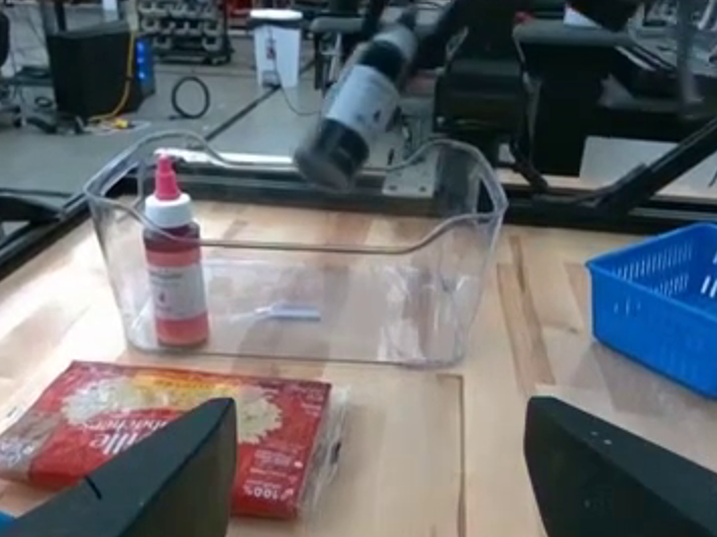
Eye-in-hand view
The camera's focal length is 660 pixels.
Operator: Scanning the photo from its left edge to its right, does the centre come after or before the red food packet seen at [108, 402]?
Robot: After
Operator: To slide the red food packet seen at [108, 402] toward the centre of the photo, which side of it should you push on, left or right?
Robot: Left
